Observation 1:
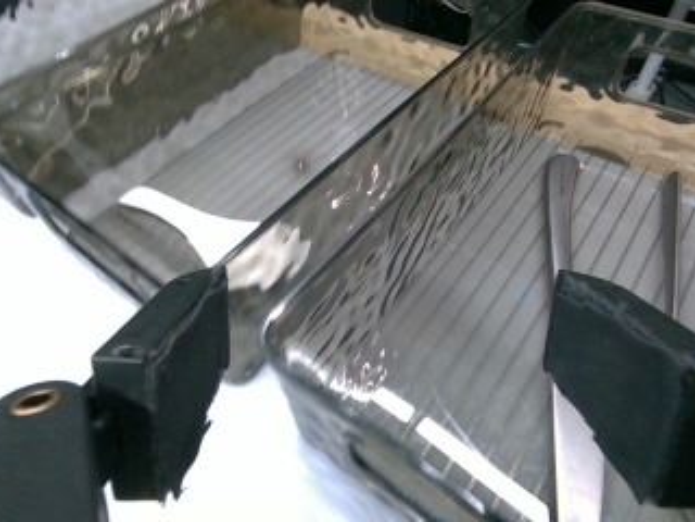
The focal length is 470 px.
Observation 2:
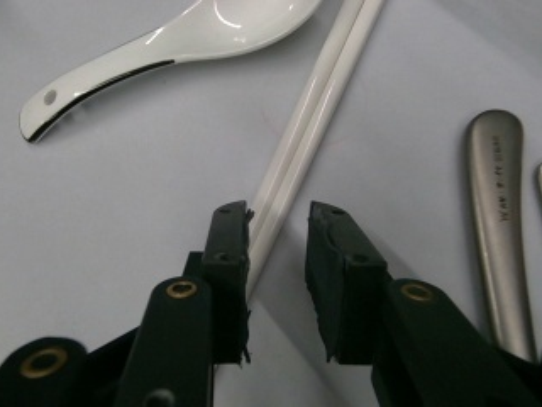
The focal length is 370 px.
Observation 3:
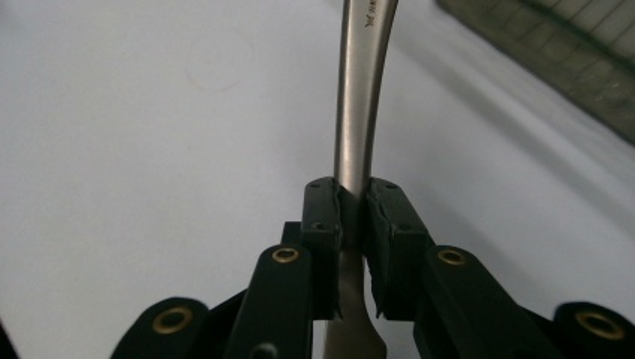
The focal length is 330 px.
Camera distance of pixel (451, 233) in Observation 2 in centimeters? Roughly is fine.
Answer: 12
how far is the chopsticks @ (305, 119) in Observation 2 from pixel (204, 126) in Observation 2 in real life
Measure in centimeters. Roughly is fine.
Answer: 4
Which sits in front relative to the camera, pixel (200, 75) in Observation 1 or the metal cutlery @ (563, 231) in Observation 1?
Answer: metal cutlery @ (563, 231) in Observation 1
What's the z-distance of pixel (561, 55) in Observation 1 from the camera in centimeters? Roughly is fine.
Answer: 28
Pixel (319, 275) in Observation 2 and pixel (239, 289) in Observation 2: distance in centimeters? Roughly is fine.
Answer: 2
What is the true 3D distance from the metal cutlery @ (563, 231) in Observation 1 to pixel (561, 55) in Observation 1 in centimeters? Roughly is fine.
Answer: 11
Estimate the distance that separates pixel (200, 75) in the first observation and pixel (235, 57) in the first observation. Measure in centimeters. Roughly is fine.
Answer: 3
